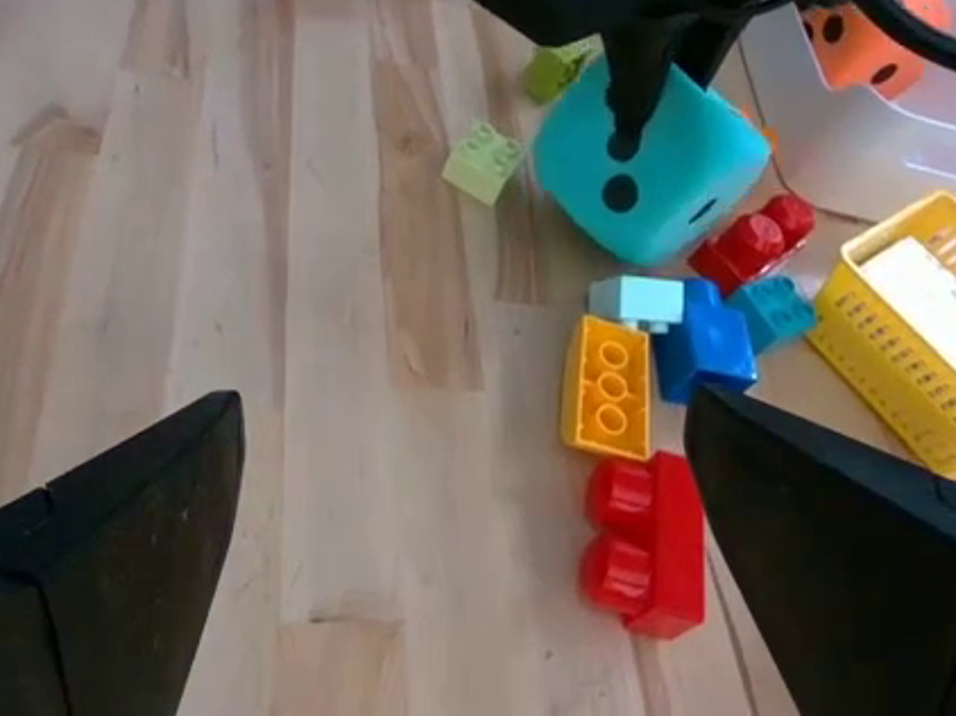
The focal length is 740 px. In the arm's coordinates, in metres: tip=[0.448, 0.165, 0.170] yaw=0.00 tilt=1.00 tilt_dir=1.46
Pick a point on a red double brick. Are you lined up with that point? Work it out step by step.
Red double brick: pixel (644, 540)
Where the gripper would land if it went straight down: (356, 667)
Offset right in the picture ≈ 0.106 m
Offset up in the picture ≈ 0.046 m
Picture right, in the arm's axes = (cos(yaw), sin(yaw)) = (cos(0.00), sin(0.00)) = (1.000, 0.000)
Picture up, in the arm's axes = (-sin(yaw), cos(yaw)) = (0.000, 1.000)
Move = offset right × picture right + offset up × picture up = 0.106 × (1.000, 0.000) + 0.046 × (0.000, 1.000) = (0.106, 0.046) m
Target = tip + move = (0.448, 0.165) + (0.106, 0.046) = (0.554, 0.211) m
Length of the move = √(0.106² + 0.046²) = 0.116 m
Lined up (within 0.02 m)? 0.116 ≥ 0.02, so no
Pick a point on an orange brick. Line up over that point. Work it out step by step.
Orange brick: pixel (612, 390)
Where the gripper would land if it went straight down: (356, 667)
Offset right in the picture ≈ 0.104 m
Offset up in the picture ≈ 0.111 m
Picture right, in the arm's axes = (cos(yaw), sin(yaw)) = (cos(0.00), sin(0.00)) = (1.000, 0.000)
Picture up, in the arm's axes = (-sin(yaw), cos(yaw)) = (0.000, 1.000)
Move = offset right × picture right + offset up × picture up = 0.104 × (1.000, 0.000) + 0.111 × (0.000, 1.000) = (0.104, 0.111) m
Target = tip + move = (0.448, 0.165) + (0.104, 0.111) = (0.552, 0.276) m
Length of the move = √(0.104² + 0.111²) = 0.152 m
Lined up before moving (within 0.02 m)? 0.152 ≥ 0.02, so no
